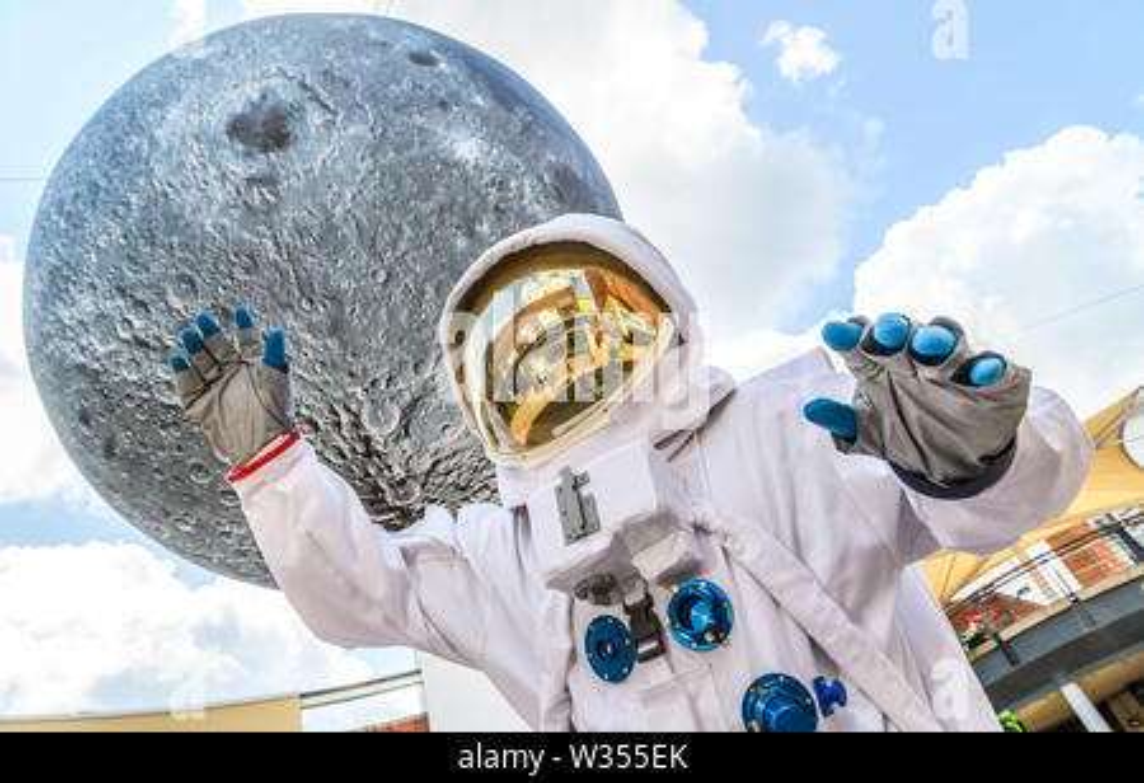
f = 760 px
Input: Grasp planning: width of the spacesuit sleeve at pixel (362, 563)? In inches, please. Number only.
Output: 8.1
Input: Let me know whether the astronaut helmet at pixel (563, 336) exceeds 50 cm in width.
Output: no
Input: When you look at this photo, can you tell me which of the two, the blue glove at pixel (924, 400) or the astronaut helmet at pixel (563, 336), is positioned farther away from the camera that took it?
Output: astronaut helmet
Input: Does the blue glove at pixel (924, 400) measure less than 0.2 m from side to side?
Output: yes
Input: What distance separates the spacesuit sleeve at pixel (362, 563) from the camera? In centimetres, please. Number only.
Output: 92.5
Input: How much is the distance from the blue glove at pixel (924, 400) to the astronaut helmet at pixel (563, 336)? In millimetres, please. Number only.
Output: 462
